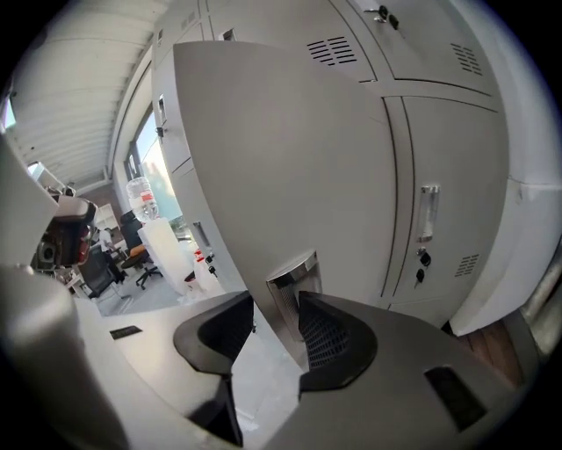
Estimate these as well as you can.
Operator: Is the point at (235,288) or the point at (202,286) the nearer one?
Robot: the point at (235,288)
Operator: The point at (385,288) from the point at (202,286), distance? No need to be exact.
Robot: approx. 44 inches
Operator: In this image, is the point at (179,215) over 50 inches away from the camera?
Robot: yes
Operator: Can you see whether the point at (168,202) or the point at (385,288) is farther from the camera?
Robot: the point at (168,202)
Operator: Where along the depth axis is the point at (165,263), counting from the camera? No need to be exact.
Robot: approx. 42 inches
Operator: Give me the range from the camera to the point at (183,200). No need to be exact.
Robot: approx. 15 inches
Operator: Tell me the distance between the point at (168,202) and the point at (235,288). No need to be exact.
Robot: approx. 82 inches
